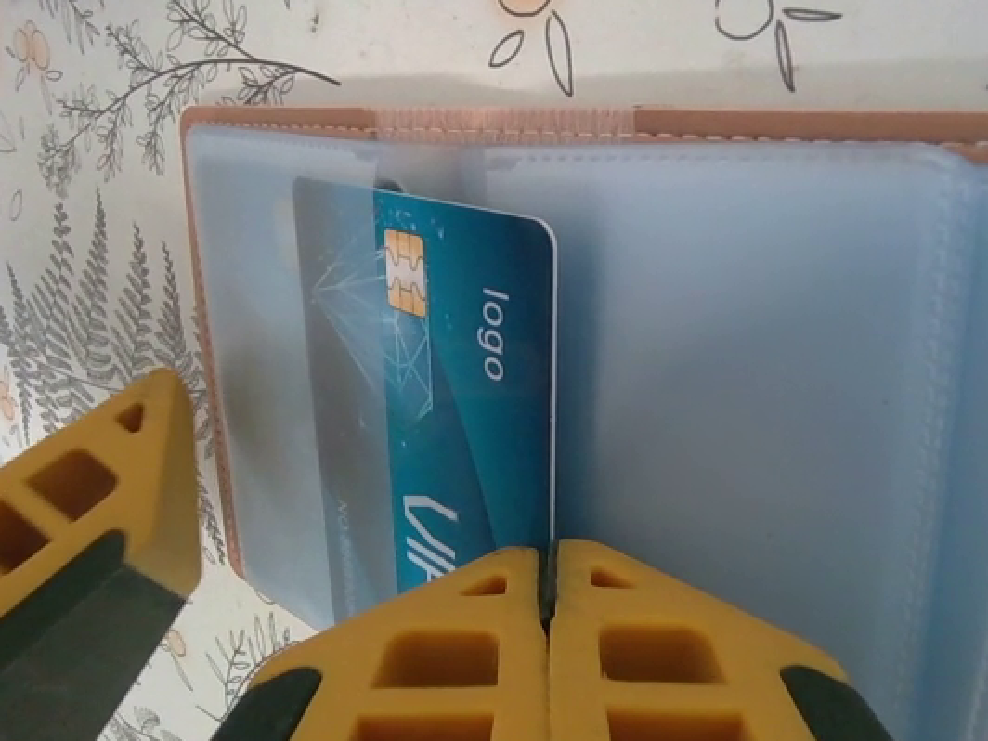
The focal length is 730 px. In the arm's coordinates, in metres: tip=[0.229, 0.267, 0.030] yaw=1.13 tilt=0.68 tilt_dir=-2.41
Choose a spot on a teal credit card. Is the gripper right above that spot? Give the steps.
Teal credit card: at (478, 377)
Going straight down, the gripper lands at: (600, 544)
Gap right in the picture ≈ -0.014 m
Gap up in the picture ≈ 0.025 m
Picture right, in the arm's axes = (cos(yaw), sin(yaw)) = (cos(1.13), sin(1.13)) = (0.427, 0.904)
Picture up, in the arm's axes = (-sin(yaw), cos(yaw)) = (-0.904, 0.427)
Move = gap right * picture right + gap up * picture up = -0.014 * (0.427, 0.904) + 0.025 * (-0.904, 0.427) = (-0.029, -0.002) m
Target = tip + move = (0.229, 0.267) + (-0.029, -0.002) = (0.200, 0.265) m
Length of the move = sqrt((-0.029)^2 + (-0.002)^2) = 0.029 m
Lined up (within 0.02 m)? 0.029 >= 0.02, so no
